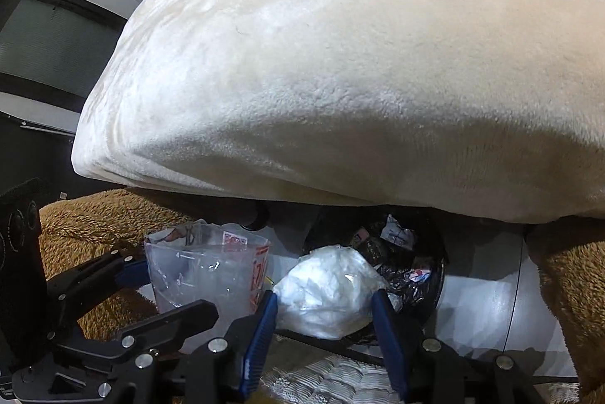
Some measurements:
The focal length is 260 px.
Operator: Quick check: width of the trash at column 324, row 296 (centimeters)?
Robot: 5.0 centimeters.
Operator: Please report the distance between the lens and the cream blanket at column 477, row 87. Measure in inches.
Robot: 2.7 inches.
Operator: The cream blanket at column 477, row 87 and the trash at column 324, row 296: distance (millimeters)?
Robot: 107 millimeters.
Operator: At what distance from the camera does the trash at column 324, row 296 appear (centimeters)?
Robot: 11.2 centimeters.
